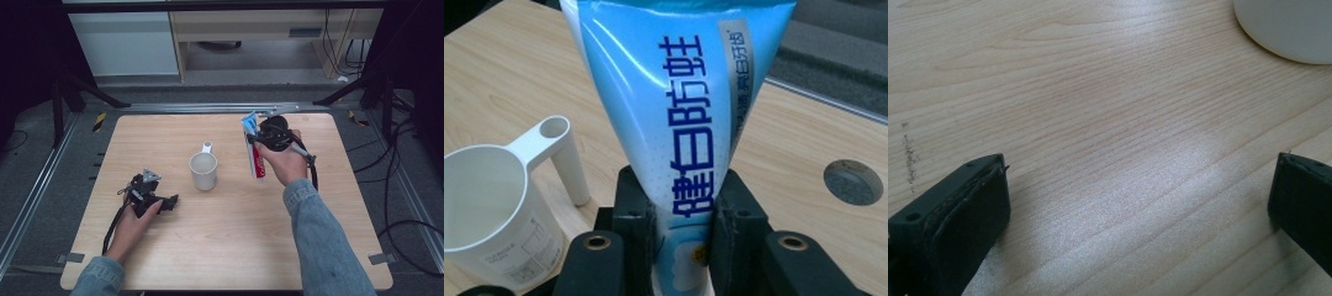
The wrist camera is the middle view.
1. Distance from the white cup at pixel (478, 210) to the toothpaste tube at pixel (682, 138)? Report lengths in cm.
The distance is about 22.6 cm.
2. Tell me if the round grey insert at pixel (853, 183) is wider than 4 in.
no
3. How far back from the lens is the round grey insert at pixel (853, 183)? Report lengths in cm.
Estimated at 30.1 cm.
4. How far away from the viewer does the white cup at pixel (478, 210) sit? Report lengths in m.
About 0.254 m from the camera.
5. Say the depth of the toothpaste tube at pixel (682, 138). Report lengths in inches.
Maybe 3.1 in.
